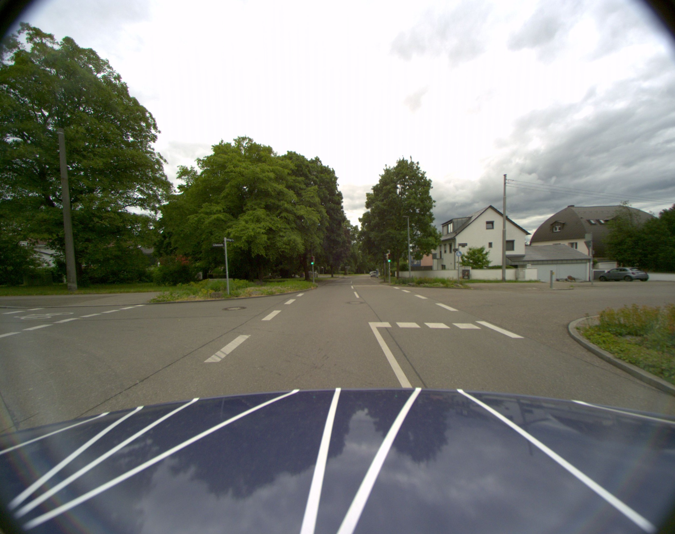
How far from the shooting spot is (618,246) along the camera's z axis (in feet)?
97.2

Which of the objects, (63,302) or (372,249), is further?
(372,249)

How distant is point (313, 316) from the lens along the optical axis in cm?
790

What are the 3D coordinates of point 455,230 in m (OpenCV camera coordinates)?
(15.92, -5.41, 32.44)

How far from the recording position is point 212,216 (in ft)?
61.9

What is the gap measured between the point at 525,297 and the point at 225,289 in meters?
16.1

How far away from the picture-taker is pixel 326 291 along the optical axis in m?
16.4

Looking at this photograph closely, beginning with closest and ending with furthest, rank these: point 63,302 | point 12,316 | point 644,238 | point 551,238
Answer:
point 12,316, point 63,302, point 644,238, point 551,238

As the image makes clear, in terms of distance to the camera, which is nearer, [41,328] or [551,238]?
[41,328]

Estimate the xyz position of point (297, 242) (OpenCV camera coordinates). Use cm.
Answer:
(-340, -223, 1934)

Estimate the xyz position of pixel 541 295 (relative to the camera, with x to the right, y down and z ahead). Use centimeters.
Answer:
(1123, 141, 1314)

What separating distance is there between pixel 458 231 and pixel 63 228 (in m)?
36.6

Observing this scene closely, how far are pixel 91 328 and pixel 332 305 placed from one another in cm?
763

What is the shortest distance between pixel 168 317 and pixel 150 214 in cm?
1269

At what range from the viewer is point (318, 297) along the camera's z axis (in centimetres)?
1327

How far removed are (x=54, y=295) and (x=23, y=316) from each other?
21.7ft

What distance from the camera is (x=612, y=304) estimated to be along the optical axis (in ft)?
34.0

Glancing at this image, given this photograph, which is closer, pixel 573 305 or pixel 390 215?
pixel 573 305

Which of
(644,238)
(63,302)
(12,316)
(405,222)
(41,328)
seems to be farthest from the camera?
(644,238)

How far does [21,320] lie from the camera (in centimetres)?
783

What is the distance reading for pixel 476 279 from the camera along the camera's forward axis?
22.4m

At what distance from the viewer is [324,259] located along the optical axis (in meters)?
40.1

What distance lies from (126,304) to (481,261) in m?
27.7
